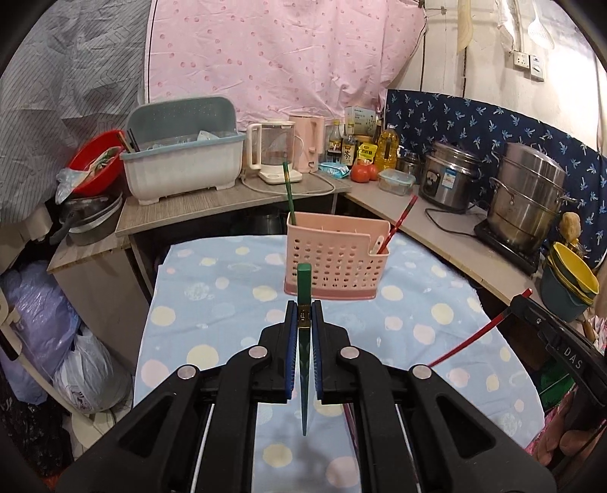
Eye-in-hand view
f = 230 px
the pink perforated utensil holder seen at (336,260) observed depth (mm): 401
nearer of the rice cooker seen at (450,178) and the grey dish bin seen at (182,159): grey dish bin
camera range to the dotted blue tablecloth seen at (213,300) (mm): 411
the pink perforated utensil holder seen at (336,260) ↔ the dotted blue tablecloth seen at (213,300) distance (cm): 24
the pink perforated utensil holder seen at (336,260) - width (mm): 183
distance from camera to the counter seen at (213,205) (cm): 63
